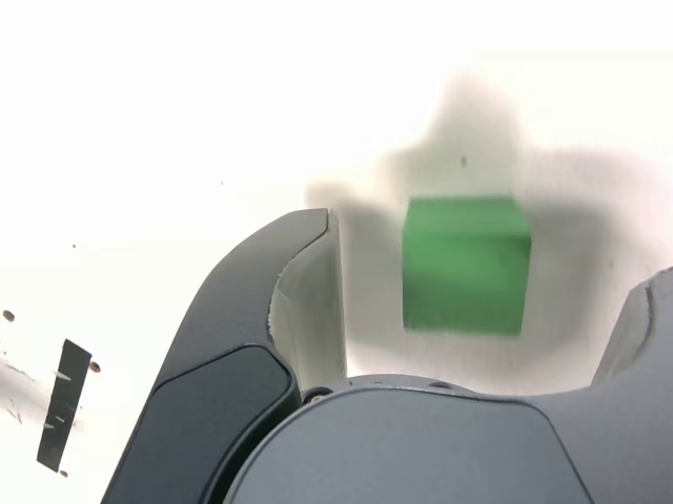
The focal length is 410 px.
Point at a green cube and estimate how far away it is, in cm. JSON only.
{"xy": [466, 246], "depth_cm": 12.5}
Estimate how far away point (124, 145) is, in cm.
19.2
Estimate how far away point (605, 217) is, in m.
0.155
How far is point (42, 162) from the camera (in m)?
0.208
